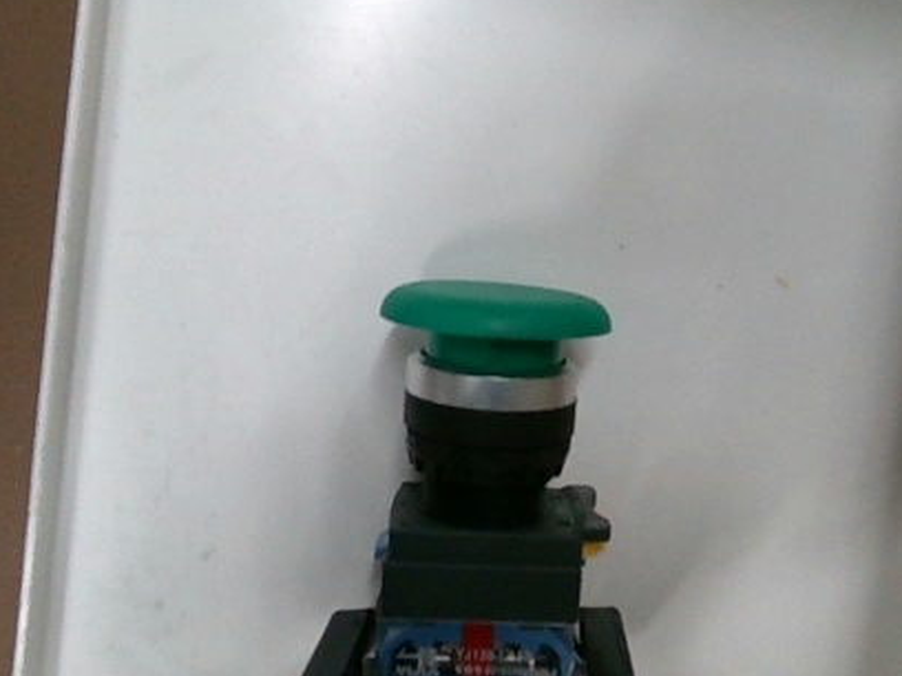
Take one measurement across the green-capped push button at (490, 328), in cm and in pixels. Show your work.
Physical size ≈ 3.0 cm
Endpoints: (398, 323), (594, 335)
Apparent size = √((594 − 398)² + (335 − 323)²) = 196 px
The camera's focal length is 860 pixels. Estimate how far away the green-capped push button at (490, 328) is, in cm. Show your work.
Distance from the camera = focal length × physical size / apparent size = 860 × 3.0 / 196 = 13.2 cm
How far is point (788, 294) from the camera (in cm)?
16.7
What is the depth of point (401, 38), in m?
0.15
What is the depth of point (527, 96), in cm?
15.7
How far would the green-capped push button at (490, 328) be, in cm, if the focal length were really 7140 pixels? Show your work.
Distance from the camera = focal length × physical size / apparent size = 7140 × 3.0 / 196 = 109.3 cm
